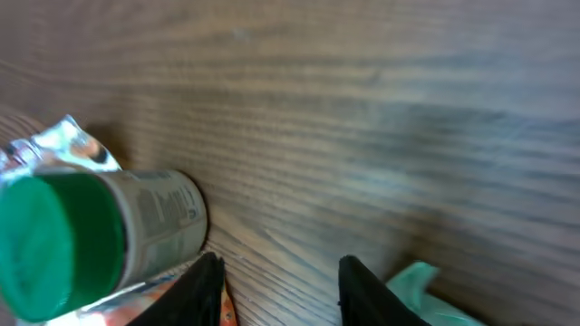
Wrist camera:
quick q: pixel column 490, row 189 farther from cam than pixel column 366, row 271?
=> yes
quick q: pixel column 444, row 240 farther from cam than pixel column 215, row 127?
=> no
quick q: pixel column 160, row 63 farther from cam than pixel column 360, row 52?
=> yes
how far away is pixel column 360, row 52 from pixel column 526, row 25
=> approx. 7.1 cm
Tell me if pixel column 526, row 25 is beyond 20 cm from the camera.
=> no
